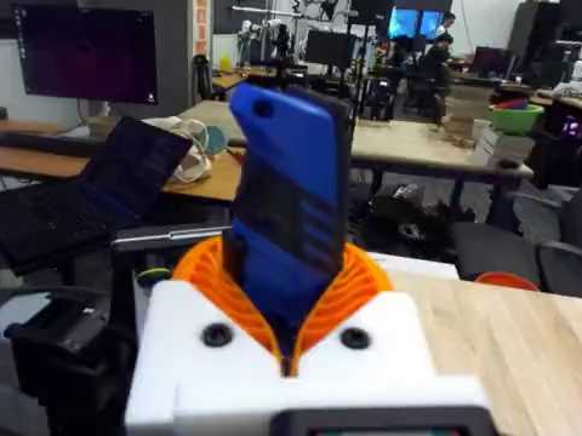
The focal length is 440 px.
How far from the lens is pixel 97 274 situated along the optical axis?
1.998 meters

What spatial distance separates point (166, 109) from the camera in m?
3.073

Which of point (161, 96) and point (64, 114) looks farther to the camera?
point (161, 96)

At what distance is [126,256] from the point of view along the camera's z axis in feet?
0.823

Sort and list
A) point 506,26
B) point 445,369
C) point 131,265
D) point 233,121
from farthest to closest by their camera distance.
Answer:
1. point 506,26
2. point 233,121
3. point 445,369
4. point 131,265

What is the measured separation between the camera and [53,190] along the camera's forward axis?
3.312 ft

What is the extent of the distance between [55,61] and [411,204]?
1958 millimetres

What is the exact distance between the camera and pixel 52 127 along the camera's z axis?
6.256 ft

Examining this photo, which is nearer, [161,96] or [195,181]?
[195,181]

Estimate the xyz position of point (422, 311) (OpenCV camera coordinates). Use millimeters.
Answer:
(221, 159, 760)

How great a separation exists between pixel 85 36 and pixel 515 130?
192.0 centimetres

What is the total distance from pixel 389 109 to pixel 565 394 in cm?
251.0

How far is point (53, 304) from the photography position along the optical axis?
35.7 cm

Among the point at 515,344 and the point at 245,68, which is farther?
the point at 245,68

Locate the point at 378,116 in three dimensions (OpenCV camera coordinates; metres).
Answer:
(0.571, -0.662, 2.908)

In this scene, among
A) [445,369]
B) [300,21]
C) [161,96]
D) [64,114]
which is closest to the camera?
[445,369]

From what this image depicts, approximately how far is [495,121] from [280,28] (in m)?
2.496

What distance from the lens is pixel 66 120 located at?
9.082ft

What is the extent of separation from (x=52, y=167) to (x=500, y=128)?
1926 millimetres

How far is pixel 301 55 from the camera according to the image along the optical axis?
5366mm

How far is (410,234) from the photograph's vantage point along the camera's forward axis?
2.547m

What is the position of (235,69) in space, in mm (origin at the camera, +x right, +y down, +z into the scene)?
(-626, -1684, 4983)

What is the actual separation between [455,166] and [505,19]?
5.158 m
